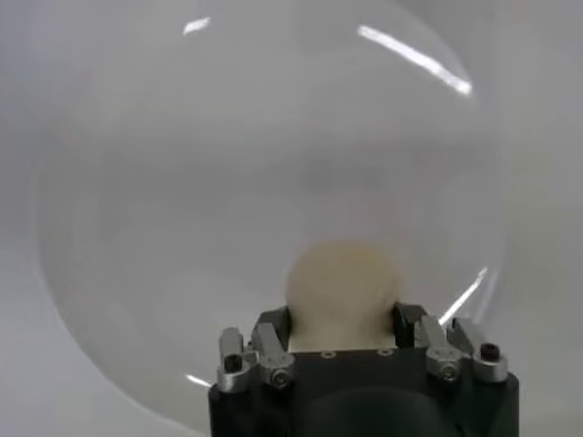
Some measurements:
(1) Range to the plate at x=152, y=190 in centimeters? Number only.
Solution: 26.7
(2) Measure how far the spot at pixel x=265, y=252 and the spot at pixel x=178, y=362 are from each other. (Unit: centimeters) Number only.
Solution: 8.7
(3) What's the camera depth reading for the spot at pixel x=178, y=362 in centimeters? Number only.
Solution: 24.8
